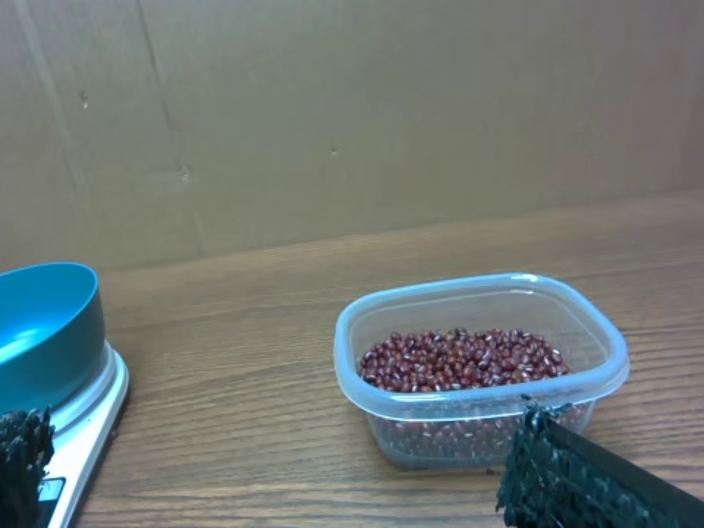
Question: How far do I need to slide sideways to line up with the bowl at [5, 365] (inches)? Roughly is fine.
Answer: Left: 7 in.

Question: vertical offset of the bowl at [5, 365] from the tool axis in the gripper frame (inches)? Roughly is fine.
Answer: Down: 4 in.

